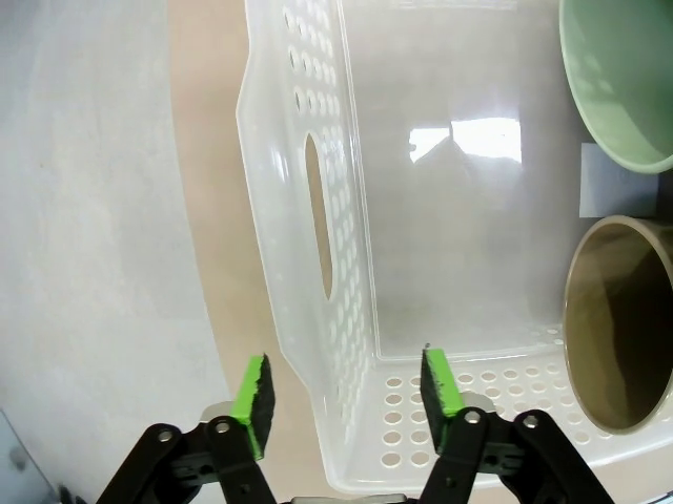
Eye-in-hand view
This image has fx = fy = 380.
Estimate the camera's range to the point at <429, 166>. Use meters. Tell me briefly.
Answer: Looks like 0.159 m.
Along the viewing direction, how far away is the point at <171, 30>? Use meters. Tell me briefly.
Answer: 0.150 m.
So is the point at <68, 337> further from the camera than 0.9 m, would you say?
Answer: yep
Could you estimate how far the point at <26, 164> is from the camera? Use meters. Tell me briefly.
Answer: Looks like 1.174 m.
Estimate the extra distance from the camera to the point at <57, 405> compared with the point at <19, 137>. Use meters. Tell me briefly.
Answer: It's 0.564 m farther away.
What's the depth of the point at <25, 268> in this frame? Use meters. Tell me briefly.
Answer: Depth: 1.359 m.
